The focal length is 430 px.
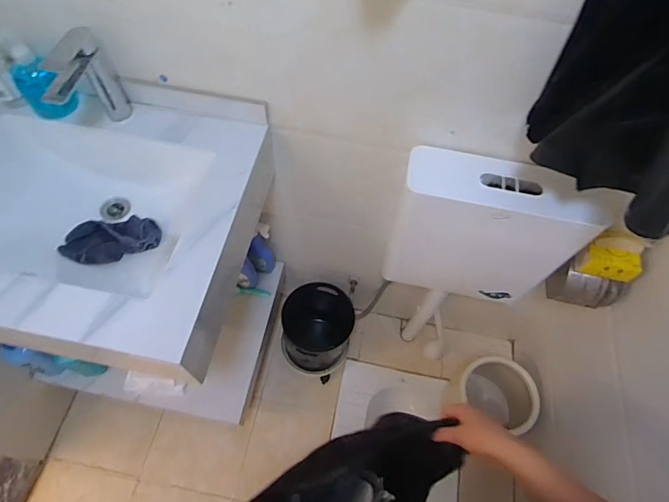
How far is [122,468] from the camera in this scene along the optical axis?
134.8cm

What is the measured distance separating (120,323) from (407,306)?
1.10 metres

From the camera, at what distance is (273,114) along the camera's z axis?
848 millimetres

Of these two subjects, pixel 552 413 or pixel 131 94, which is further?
pixel 552 413

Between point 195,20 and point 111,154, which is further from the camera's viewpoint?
point 111,154

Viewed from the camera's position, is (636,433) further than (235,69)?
Yes

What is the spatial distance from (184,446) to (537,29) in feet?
4.72

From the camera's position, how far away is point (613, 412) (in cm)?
99.0

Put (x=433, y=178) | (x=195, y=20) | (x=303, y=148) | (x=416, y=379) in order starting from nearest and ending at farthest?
(x=195, y=20) → (x=433, y=178) → (x=303, y=148) → (x=416, y=379)

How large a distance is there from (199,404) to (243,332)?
0.775ft

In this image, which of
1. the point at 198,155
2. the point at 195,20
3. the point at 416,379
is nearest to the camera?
the point at 195,20

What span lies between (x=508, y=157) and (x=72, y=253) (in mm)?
830

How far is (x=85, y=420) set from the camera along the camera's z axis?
136.9 cm

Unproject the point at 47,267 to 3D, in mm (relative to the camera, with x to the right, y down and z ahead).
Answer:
(-626, 37, 929)

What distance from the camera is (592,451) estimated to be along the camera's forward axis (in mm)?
1053

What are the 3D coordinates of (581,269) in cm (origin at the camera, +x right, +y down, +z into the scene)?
(55.8, 4.3, 96.2)

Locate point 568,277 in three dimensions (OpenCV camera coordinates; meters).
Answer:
(0.543, 0.062, 0.990)

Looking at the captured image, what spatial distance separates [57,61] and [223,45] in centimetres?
27.4

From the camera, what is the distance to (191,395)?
1210mm

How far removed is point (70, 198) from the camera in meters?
0.94

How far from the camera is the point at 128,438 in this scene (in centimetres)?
136.6

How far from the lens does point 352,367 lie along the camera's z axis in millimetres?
1534

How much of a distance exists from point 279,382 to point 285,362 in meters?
0.07
